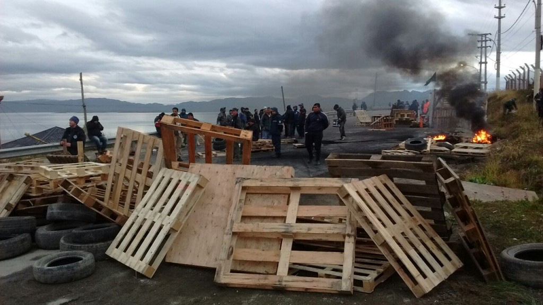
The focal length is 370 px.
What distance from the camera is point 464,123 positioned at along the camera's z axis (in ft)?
78.2

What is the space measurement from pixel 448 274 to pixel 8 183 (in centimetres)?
725

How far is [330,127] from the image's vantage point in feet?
91.9

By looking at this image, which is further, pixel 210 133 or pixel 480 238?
pixel 210 133

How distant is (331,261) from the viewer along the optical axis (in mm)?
4375

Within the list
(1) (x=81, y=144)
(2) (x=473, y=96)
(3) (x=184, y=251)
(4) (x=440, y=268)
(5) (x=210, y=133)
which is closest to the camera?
(4) (x=440, y=268)

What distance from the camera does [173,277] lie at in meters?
4.78

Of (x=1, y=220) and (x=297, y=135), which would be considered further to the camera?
(x=297, y=135)

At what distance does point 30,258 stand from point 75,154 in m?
6.06

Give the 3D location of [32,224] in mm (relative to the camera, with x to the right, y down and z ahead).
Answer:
(-3837, 1154, 5938)

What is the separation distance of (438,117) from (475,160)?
14.9 m

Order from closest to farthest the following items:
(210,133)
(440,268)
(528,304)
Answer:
1. (528,304)
2. (440,268)
3. (210,133)

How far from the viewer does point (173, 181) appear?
18.2 ft

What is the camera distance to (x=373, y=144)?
55.4 feet

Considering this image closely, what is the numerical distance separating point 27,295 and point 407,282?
4353 mm

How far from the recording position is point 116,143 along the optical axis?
6.59m

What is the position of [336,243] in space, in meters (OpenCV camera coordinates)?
(0.89, 1.24, 5.01)

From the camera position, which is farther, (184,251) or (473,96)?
(473,96)

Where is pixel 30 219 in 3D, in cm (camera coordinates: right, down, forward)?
(-385, 107, 591)

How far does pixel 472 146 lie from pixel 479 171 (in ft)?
12.5

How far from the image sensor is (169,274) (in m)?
4.86

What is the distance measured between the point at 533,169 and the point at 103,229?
359 inches

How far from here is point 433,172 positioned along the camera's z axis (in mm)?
4773
